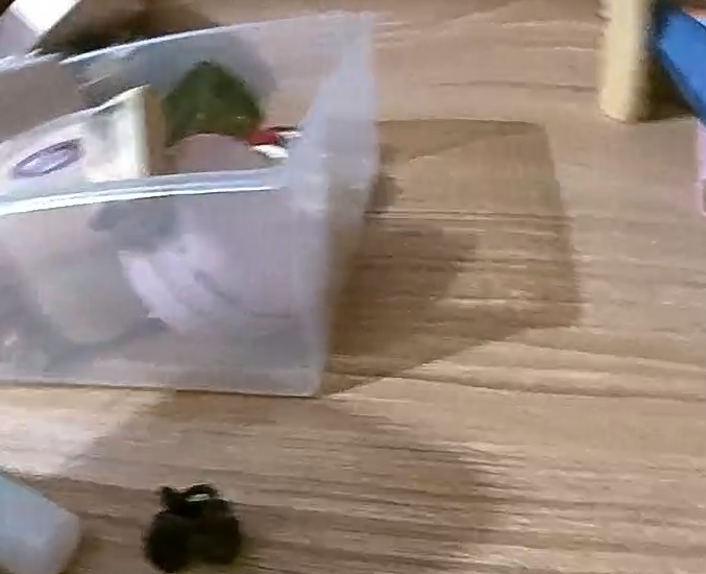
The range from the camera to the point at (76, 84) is 10.5 inches.
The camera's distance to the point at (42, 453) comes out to 7.0 inches.
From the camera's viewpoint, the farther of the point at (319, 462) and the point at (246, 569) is the point at (319, 462).
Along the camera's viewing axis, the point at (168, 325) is 6.9 inches out.
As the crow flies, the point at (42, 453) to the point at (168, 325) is 2.3 inches.
